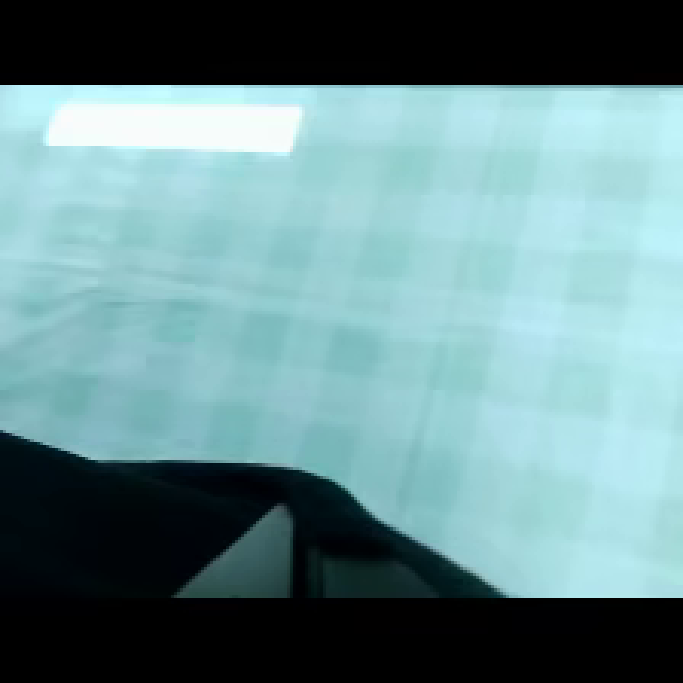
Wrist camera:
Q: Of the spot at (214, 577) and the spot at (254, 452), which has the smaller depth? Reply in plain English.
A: In this photo, of the spot at (214, 577) and the spot at (254, 452), the one closer to the camera is the spot at (214, 577).
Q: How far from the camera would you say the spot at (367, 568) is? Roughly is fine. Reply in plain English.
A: The spot at (367, 568) is at a depth of 6 inches.
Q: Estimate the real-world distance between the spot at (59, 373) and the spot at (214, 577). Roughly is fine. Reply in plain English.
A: The spot at (214, 577) lies at a distance from the spot at (59, 373) of about 18 inches.
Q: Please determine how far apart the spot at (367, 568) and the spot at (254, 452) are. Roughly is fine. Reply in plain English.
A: distance from the spot at (367, 568) to the spot at (254, 452) is roughly 14 inches
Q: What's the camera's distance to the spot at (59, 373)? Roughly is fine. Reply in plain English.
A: The spot at (59, 373) lies at roughly 22 inches from the camera.
